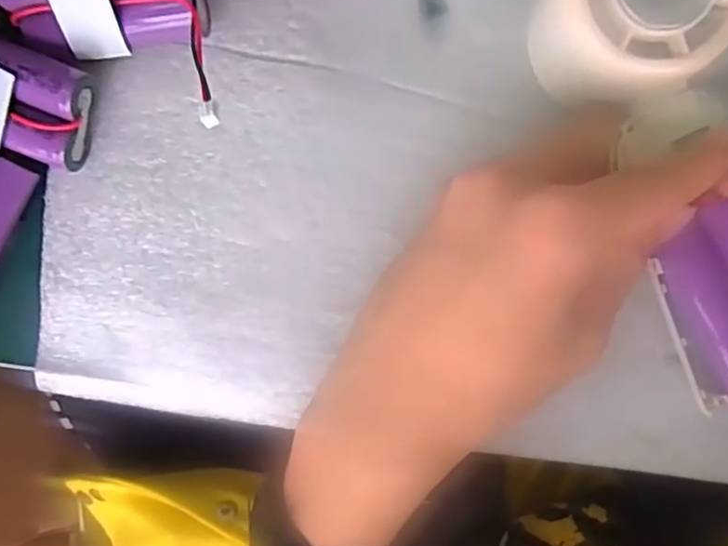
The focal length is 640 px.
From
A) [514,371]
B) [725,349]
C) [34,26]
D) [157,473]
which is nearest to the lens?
[514,371]

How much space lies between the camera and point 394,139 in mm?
255

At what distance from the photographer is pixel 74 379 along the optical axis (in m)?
0.26

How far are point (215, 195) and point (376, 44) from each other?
0.08 metres

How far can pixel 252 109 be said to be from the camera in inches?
10.07

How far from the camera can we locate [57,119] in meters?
0.24

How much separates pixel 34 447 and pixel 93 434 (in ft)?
0.26

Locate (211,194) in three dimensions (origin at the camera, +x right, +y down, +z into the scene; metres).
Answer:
(-0.058, -0.029, 0.257)

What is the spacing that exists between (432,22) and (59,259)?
0.564ft

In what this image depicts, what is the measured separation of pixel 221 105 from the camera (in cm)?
25.6

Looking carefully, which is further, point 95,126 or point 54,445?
point 54,445

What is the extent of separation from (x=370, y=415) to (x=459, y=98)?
0.13 m

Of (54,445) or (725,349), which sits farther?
(54,445)

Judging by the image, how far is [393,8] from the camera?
25.8 cm

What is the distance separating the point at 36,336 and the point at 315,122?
141mm

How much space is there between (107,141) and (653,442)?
0.24m

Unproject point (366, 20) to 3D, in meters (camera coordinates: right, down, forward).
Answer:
(0.002, -0.092, 0.258)

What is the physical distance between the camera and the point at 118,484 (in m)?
0.44

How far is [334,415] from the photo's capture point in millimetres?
203

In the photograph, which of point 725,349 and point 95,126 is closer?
point 725,349

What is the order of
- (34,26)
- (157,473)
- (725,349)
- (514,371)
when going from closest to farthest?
(514,371)
(725,349)
(34,26)
(157,473)

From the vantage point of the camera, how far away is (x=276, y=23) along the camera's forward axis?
10.13 inches

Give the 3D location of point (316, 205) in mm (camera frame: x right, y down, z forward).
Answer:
(-18, -25, 254)
